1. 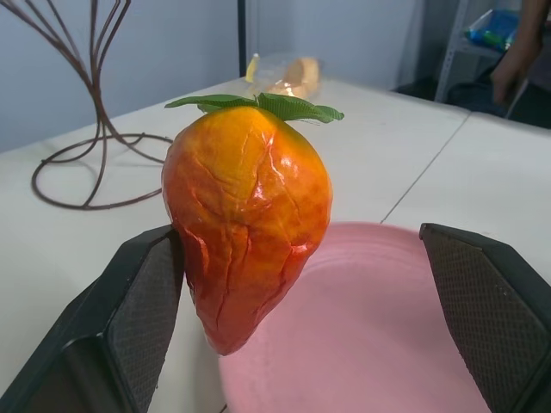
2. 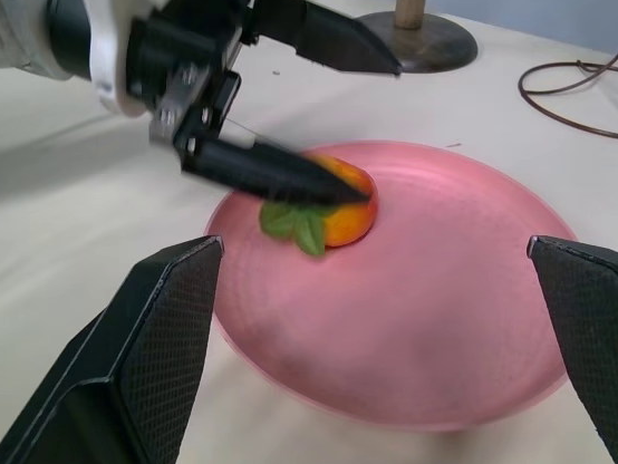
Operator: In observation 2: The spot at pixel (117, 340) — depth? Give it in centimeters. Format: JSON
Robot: {"result_cm": 6.3}
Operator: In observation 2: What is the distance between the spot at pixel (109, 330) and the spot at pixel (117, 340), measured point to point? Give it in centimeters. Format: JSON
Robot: {"result_cm": 0.3}
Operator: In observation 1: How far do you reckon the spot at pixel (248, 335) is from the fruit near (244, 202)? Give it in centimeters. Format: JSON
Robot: {"result_cm": 4.2}
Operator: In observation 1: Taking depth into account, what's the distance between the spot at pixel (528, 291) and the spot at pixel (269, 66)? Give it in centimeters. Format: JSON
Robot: {"result_cm": 53.6}
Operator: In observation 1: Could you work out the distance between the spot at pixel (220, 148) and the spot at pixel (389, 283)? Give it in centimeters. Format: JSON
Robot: {"result_cm": 20.0}
